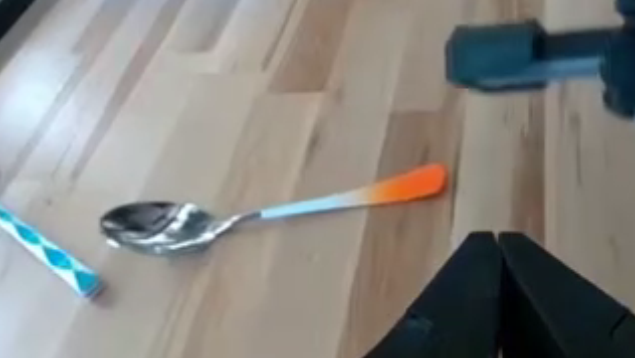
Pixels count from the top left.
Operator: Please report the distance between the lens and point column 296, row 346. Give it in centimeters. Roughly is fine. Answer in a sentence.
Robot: The camera is separated from point column 296, row 346 by 29 cm.
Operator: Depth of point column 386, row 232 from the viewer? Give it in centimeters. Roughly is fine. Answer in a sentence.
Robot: Point column 386, row 232 has a depth from the camera of 32 cm.
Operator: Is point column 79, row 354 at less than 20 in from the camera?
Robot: Yes
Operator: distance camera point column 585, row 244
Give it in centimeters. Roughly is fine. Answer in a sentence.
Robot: From the lens, point column 585, row 244 is about 28 cm away.
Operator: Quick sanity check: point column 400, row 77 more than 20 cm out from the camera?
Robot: Yes
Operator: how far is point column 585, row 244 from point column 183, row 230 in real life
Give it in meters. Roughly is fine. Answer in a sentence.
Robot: A string stretched from point column 183, row 230 to point column 585, row 244 would measure 0.20 m.
